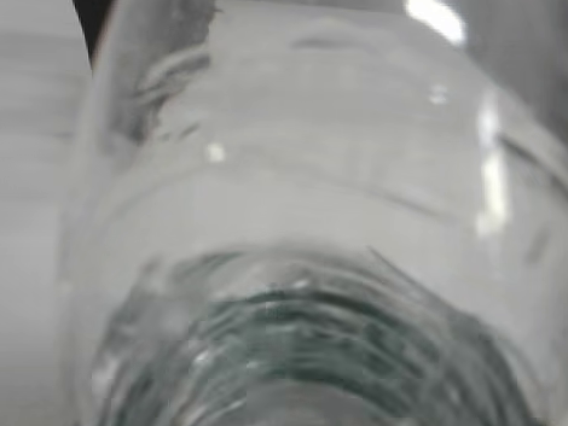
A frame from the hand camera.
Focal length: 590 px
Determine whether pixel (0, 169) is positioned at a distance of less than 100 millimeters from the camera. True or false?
False

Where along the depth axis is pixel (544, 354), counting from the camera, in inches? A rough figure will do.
9 inches

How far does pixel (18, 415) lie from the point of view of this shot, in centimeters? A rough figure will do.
18 centimeters

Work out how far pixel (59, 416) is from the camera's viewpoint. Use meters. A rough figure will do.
0.18 meters

